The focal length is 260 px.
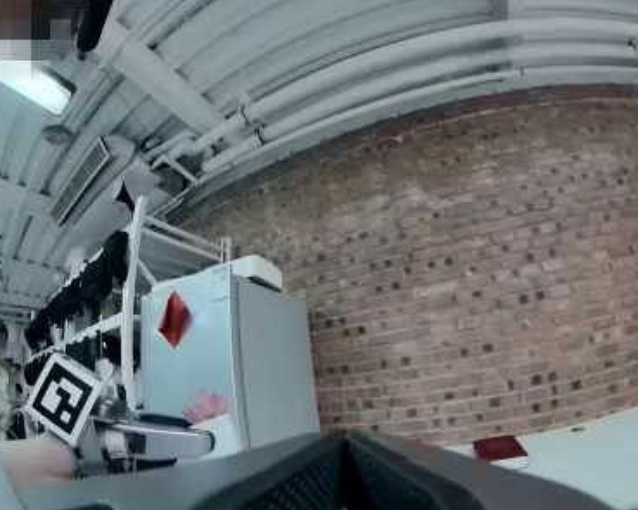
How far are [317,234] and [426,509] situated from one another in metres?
1.412

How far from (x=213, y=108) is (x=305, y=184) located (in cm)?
85.0

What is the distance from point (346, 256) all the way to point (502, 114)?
3.975 feet

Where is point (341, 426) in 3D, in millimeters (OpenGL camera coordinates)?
(90, -794, -1048)

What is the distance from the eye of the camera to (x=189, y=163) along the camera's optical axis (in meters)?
1.812

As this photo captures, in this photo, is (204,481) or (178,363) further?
(178,363)

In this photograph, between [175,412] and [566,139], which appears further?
[566,139]

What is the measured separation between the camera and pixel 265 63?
1539 millimetres

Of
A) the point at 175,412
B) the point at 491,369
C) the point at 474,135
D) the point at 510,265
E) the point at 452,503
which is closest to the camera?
the point at 452,503

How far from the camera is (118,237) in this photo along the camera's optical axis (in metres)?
1.033

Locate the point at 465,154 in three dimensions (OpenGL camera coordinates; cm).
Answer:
(74.9, 55.2, -122.8)

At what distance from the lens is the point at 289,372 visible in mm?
965

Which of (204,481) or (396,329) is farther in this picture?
(396,329)

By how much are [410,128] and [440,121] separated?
0.174 m

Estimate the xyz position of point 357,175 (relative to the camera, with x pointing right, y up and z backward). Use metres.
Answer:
(0.208, 0.454, -1.466)

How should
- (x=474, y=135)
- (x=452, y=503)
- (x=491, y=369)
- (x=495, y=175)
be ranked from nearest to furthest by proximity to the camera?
(x=452, y=503) → (x=491, y=369) → (x=495, y=175) → (x=474, y=135)

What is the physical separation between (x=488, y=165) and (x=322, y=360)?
51.07 inches

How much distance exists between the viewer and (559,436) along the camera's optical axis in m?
0.585

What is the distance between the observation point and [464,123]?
1297 mm

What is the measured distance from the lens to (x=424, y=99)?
56.49 inches

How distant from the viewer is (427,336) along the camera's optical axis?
102.4 centimetres

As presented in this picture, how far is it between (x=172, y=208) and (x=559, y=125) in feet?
8.750

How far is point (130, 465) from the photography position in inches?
7.04
